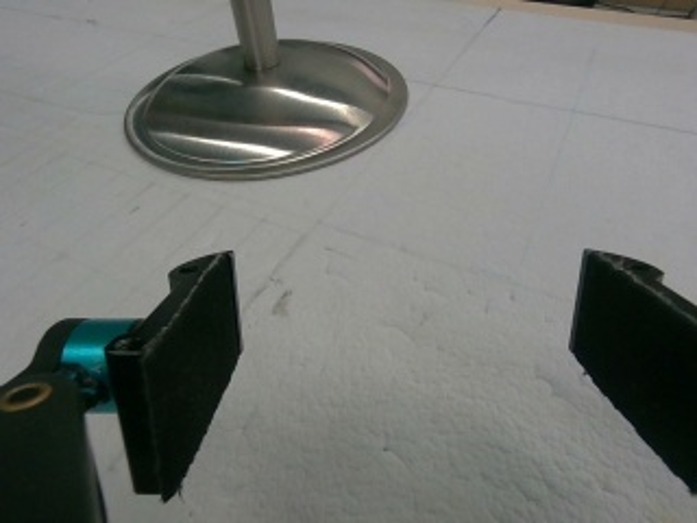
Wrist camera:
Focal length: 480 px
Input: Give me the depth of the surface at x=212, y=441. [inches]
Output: 4.8 inches or so.
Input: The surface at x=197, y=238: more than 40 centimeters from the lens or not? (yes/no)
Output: no
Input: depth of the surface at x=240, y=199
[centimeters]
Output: The surface at x=240, y=199 sits about 19.3 centimeters away.
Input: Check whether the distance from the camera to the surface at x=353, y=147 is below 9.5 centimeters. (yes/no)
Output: no
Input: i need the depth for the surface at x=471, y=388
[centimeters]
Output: It's about 12.8 centimeters away.
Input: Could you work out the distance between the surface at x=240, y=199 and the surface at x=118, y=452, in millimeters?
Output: About 111 millimeters apart.
